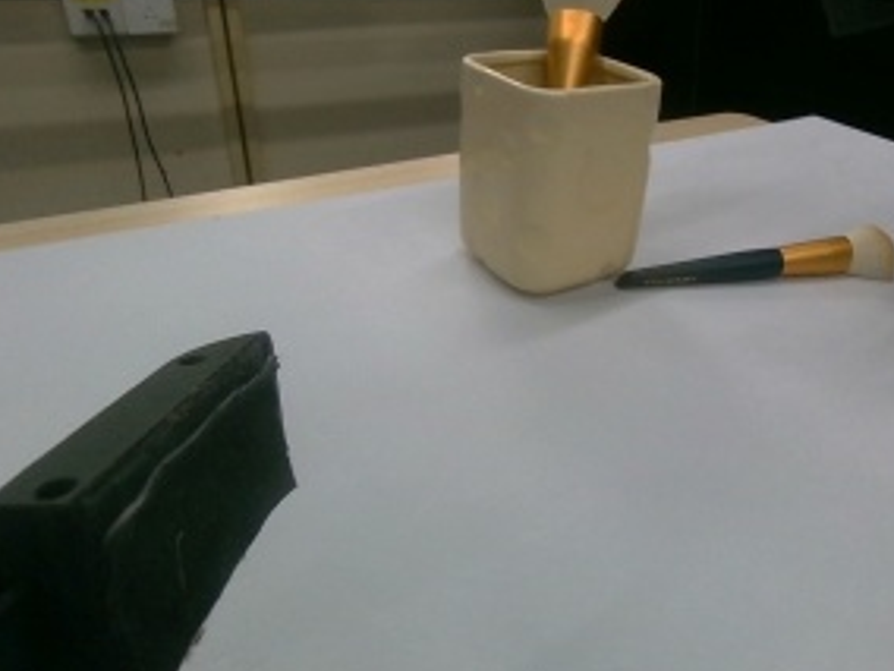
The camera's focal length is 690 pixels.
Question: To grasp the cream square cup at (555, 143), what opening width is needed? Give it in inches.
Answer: 3.8 inches.

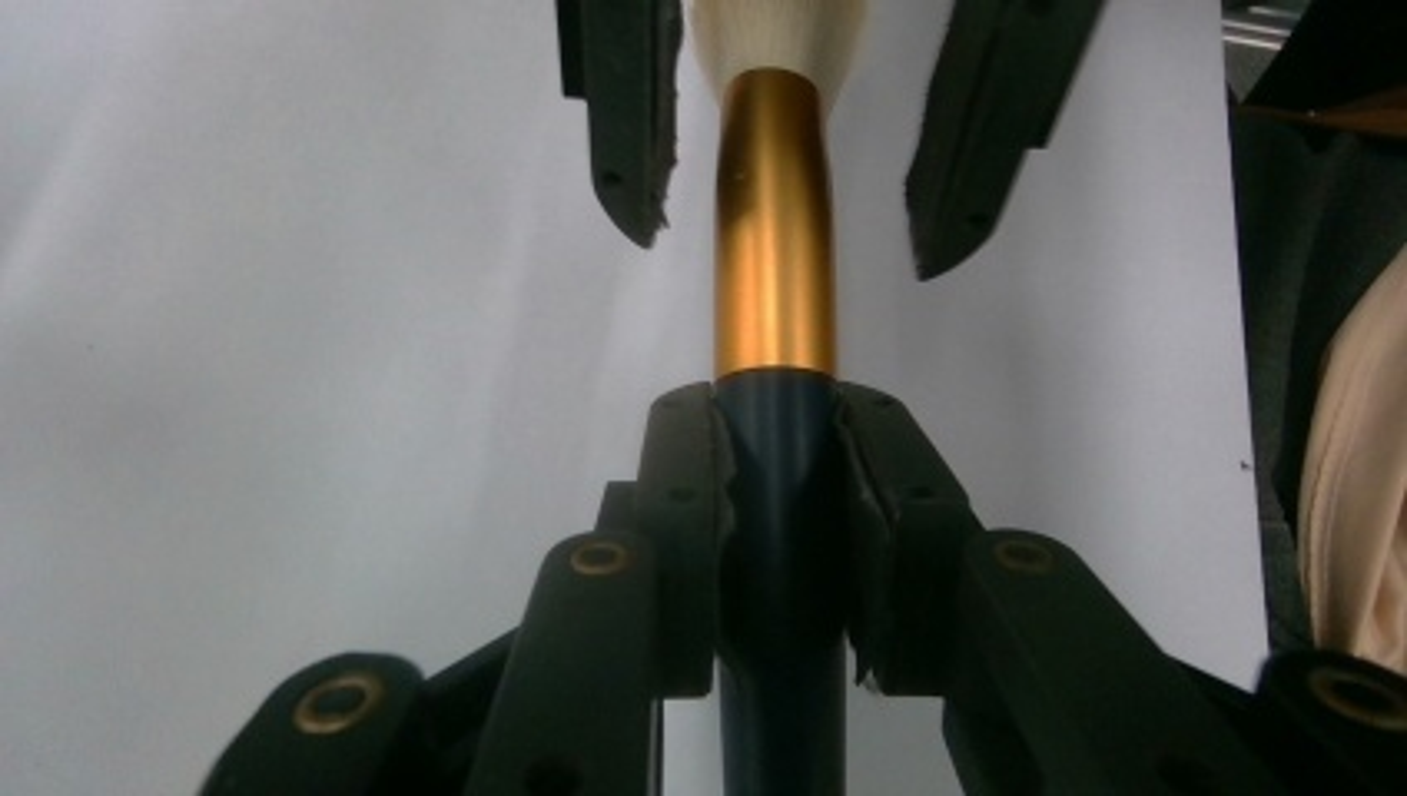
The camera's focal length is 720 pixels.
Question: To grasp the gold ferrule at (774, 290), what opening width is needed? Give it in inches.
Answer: 0.6 inches.

